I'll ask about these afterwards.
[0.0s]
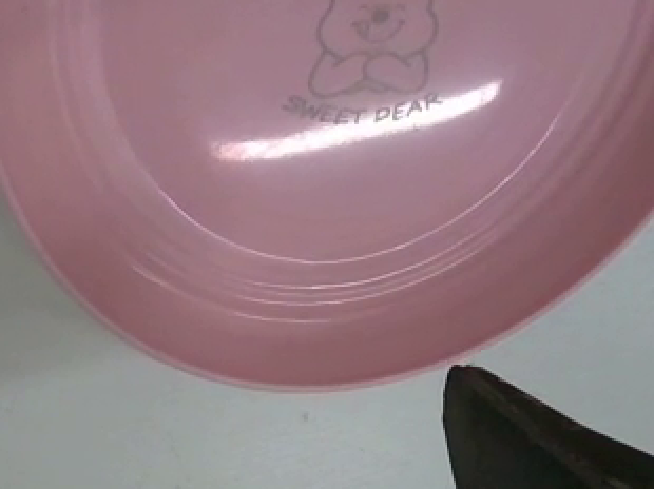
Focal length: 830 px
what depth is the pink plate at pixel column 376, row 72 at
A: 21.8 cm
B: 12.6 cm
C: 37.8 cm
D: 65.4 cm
A
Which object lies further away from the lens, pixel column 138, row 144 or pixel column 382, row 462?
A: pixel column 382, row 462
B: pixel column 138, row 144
A
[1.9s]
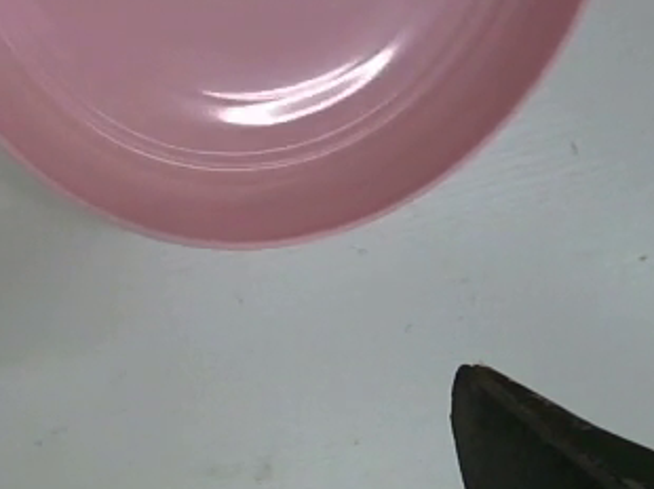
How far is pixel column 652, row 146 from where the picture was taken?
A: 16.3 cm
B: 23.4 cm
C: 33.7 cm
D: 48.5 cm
C
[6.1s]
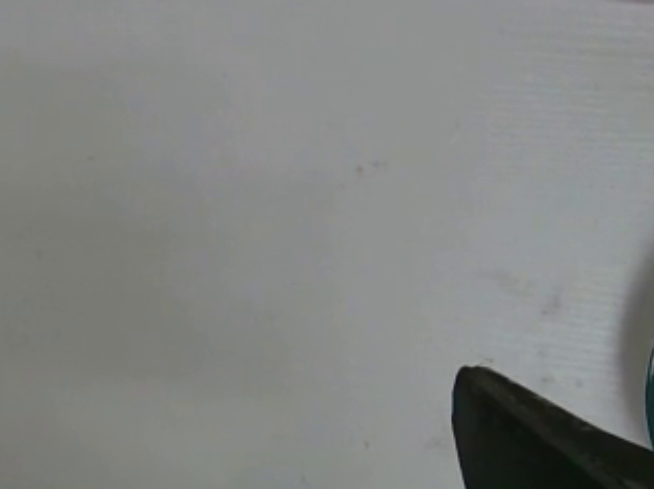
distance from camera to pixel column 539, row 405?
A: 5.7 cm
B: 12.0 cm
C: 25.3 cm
B
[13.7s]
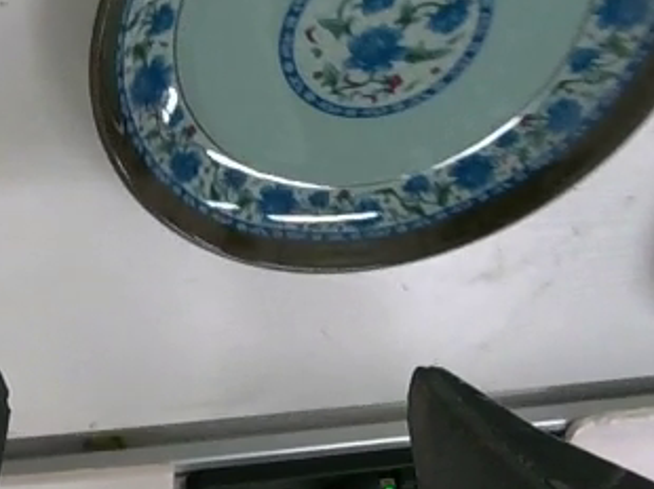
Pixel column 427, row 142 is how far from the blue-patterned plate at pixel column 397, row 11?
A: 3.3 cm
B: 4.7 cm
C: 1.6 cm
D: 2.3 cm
B
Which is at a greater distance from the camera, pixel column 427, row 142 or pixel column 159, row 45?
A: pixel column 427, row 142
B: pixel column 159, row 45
A
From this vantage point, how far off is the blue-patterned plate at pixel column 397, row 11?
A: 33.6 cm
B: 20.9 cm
B
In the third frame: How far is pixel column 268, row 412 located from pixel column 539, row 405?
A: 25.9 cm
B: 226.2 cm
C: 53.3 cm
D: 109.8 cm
A
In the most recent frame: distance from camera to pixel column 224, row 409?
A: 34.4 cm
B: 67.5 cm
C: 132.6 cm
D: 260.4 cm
A
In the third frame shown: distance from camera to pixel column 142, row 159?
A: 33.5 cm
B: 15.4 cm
A
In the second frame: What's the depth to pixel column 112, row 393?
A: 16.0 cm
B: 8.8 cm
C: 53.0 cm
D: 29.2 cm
D
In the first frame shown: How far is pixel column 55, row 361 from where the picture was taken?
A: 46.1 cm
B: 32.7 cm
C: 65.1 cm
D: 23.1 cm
D
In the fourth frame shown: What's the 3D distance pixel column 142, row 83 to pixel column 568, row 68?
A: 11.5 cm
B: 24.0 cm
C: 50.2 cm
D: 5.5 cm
A
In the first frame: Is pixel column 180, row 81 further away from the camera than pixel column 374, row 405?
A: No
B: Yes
A
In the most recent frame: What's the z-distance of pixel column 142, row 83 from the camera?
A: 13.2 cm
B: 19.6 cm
B
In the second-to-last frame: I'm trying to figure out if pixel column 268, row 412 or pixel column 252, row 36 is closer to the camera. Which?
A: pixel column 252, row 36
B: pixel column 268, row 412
A
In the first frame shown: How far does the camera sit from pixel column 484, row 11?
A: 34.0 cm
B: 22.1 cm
B
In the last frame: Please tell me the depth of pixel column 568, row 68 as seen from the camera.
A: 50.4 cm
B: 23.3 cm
B
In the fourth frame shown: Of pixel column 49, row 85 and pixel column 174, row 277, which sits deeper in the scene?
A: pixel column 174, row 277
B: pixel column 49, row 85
A
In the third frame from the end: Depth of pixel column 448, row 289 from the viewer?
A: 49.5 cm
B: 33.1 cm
B
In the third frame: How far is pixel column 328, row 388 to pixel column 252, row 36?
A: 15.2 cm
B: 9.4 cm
A
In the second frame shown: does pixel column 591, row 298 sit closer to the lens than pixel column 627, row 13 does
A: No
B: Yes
A
